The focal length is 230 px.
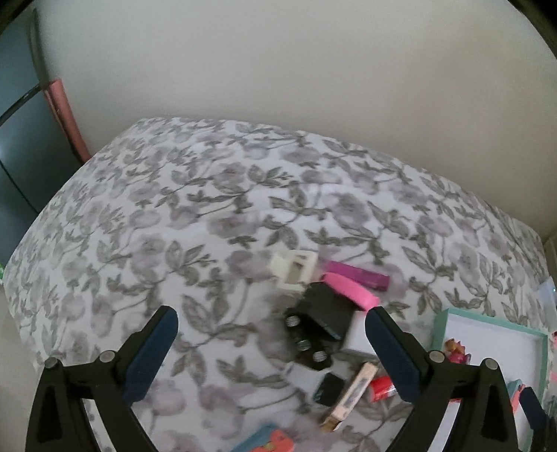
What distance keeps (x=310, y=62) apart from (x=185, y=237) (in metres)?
0.43

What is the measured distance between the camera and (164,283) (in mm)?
266

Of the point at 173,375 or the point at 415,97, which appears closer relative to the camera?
the point at 173,375

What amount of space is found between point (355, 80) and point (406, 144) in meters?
0.18

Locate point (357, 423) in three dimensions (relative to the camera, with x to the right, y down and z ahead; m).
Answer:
(0.086, 0.201, 0.159)

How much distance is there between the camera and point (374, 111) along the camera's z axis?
412 mm

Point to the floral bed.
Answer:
[197,218]

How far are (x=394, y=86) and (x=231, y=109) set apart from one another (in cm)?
40.4

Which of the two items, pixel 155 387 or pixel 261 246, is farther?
pixel 261 246

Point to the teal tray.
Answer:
[490,319]

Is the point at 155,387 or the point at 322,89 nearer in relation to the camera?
the point at 155,387

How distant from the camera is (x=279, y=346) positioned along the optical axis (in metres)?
0.22

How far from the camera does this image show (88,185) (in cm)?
42.1

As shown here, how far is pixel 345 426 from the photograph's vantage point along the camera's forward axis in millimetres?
158

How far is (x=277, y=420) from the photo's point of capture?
0.550 feet

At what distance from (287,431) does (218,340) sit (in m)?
0.13

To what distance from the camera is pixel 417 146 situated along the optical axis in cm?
41.4

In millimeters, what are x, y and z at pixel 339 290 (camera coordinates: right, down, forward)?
(60, 62, 211)

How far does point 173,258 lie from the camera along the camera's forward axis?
28.9 centimetres
